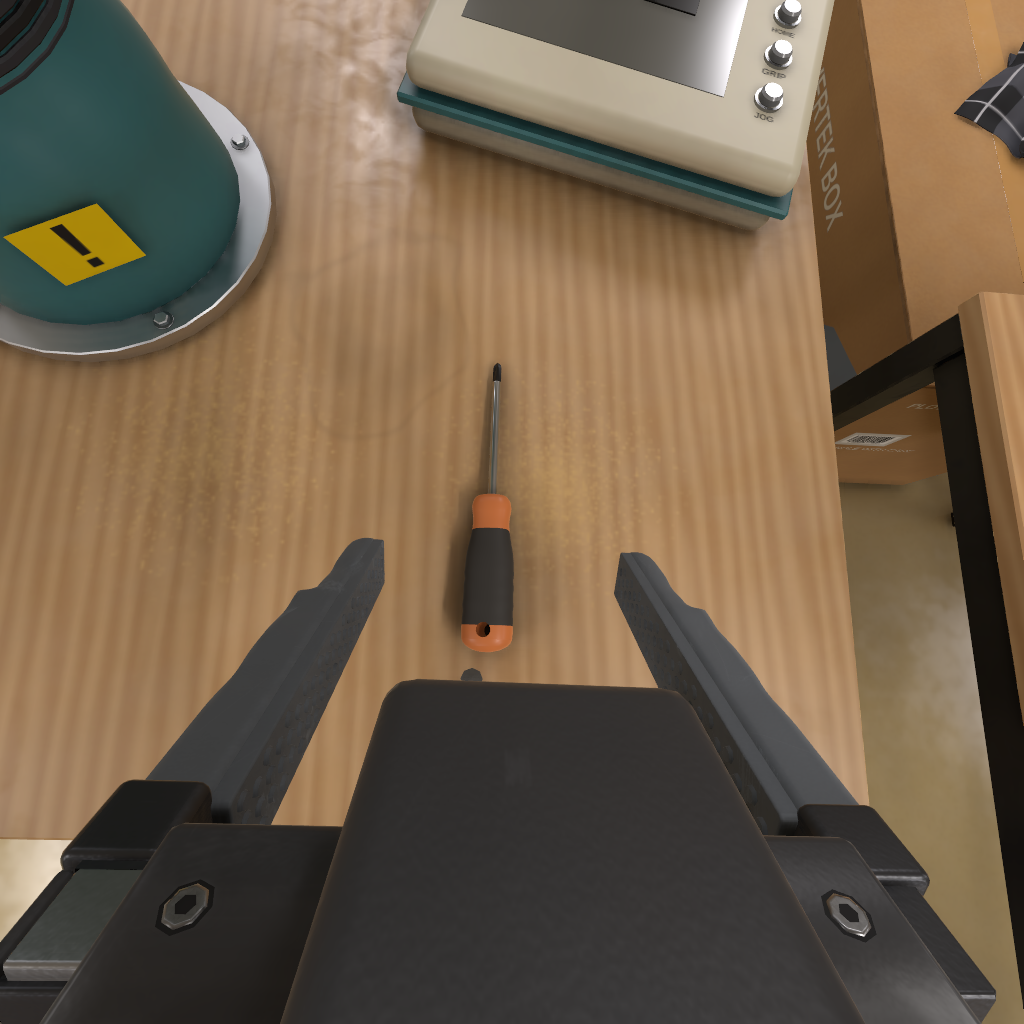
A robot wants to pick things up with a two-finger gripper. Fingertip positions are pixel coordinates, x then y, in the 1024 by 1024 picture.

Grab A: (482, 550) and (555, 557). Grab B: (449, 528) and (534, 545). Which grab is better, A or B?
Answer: B

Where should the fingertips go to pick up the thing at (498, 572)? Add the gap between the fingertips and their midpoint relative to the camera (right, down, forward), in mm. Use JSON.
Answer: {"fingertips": [[450, 569], [526, 571]], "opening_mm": 51, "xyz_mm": [-16, 39, 321]}

